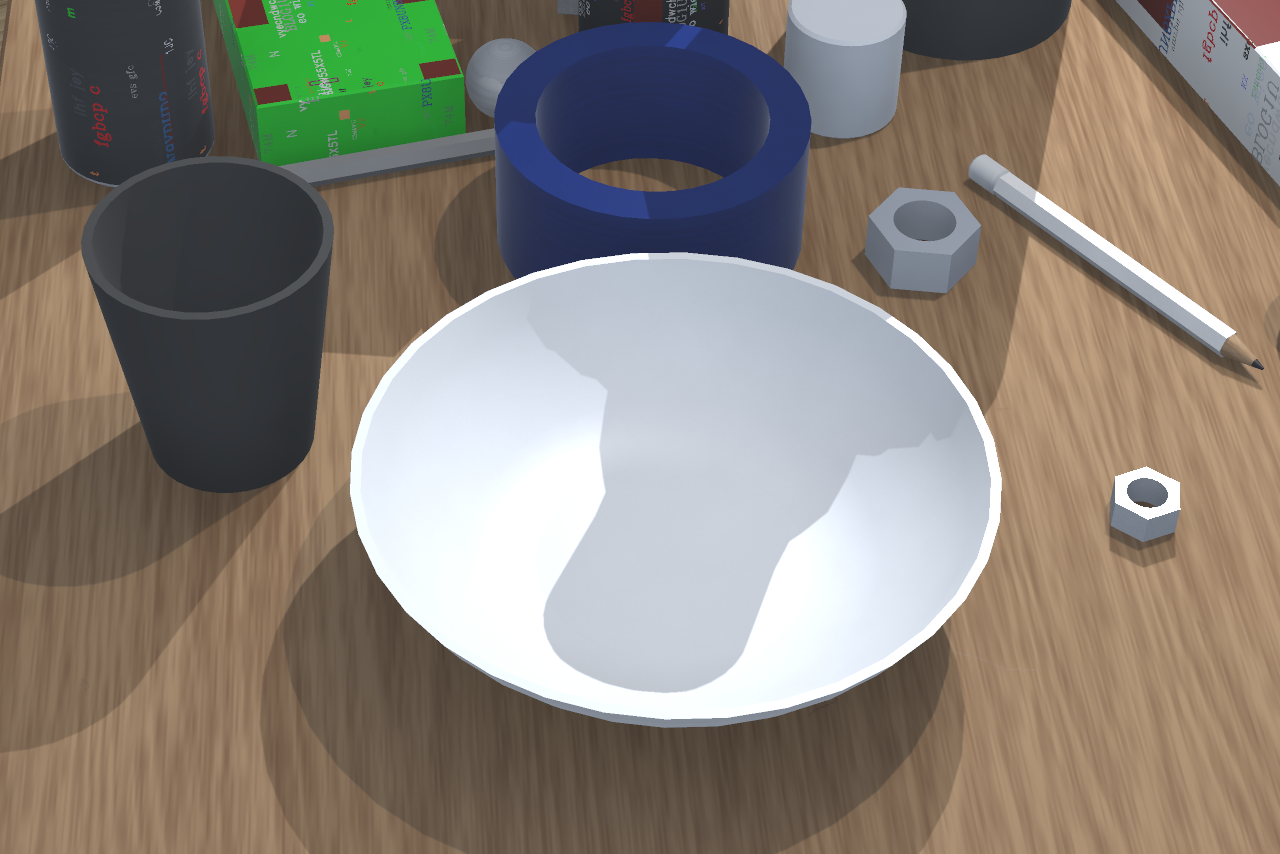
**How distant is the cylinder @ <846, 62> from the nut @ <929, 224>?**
Approximately 2.6 inches.

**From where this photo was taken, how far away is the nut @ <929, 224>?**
35.3 inches, roughly.

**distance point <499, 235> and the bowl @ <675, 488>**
Looks like 5.0 inches.

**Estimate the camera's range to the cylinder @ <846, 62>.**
The camera is 36.0 inches from the cylinder @ <846, 62>.

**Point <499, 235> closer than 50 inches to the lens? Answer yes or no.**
yes

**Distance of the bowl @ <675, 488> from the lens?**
Estimated at 32.0 inches.

